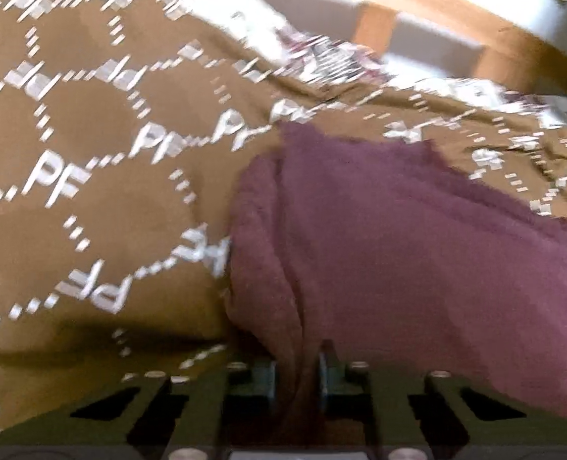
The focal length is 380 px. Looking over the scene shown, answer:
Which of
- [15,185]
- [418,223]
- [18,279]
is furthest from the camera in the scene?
[418,223]

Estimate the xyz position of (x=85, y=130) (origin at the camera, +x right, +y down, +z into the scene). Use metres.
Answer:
(-0.123, -0.064, 0.204)

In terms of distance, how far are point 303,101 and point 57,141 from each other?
219 millimetres

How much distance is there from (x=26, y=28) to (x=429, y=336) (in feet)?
1.11

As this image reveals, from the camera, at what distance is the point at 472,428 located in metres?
0.06

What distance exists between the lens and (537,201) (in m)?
0.31

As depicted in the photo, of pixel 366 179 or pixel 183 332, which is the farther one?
pixel 366 179

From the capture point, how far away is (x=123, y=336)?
16.2 centimetres

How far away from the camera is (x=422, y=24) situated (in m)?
0.42

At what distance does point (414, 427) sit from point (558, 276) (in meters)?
0.28

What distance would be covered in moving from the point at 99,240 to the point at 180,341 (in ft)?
0.22

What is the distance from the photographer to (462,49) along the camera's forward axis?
44.6 centimetres

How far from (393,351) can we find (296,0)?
0.40 meters

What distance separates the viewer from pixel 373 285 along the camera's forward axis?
21.8 cm

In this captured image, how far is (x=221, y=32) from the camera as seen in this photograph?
12.23 inches

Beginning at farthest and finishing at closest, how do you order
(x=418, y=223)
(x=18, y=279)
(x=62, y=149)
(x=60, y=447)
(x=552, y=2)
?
1. (x=552, y=2)
2. (x=418, y=223)
3. (x=62, y=149)
4. (x=18, y=279)
5. (x=60, y=447)

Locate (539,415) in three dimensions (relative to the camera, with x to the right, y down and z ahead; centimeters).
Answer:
(5.5, 3.9, 5.9)

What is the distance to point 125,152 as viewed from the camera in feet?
0.71

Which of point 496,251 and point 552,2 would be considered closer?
point 496,251

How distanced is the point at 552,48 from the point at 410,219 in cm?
45.9

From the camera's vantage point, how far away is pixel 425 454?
0.178ft

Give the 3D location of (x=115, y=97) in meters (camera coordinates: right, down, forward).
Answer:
(-0.116, -0.093, 0.227)

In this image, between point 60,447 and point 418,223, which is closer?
point 60,447
